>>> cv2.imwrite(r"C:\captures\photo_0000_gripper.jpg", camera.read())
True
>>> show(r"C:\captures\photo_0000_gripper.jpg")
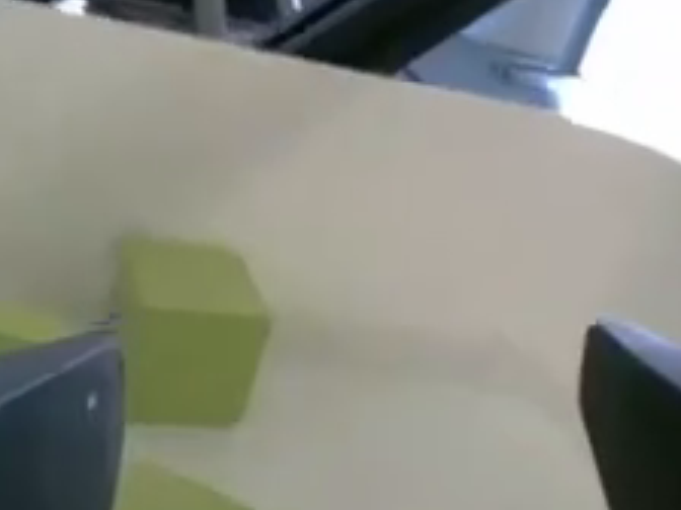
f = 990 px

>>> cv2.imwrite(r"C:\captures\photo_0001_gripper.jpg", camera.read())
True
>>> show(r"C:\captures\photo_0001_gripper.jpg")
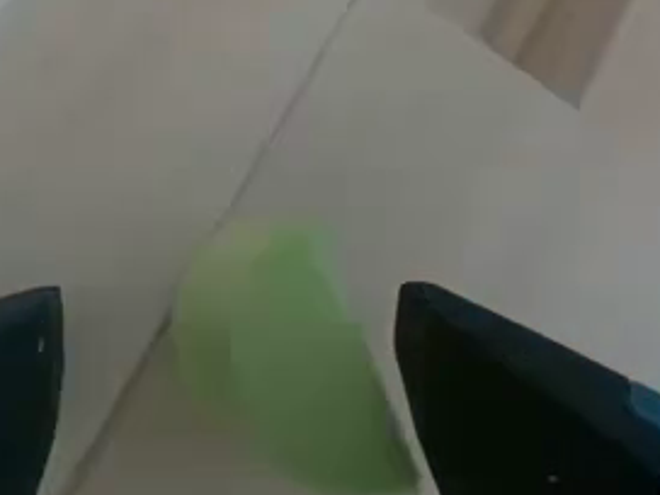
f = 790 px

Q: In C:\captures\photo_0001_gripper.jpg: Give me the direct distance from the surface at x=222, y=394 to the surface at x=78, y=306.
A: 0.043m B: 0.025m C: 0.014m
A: B
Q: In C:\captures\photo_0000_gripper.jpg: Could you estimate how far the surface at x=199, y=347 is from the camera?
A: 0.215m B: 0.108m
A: A
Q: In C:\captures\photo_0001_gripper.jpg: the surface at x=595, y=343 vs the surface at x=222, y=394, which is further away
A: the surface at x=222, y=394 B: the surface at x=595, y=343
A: B
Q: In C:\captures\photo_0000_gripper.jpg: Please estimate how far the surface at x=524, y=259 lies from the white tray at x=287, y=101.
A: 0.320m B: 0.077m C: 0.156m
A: B
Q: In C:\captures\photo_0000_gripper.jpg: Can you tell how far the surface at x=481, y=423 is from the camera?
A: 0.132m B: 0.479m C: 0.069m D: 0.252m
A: D
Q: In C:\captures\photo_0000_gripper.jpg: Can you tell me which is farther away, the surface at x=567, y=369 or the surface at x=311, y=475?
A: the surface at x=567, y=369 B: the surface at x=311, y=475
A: A
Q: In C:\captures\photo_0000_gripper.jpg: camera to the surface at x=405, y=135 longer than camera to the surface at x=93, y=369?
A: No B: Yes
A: B
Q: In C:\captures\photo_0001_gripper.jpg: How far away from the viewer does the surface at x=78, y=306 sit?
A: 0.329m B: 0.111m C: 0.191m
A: B
